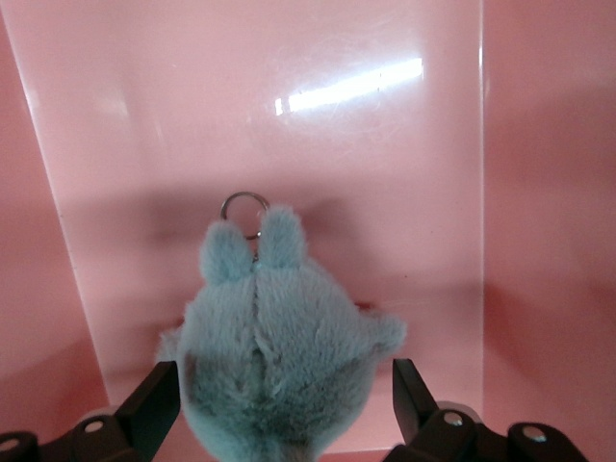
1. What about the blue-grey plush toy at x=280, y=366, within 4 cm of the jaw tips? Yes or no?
yes
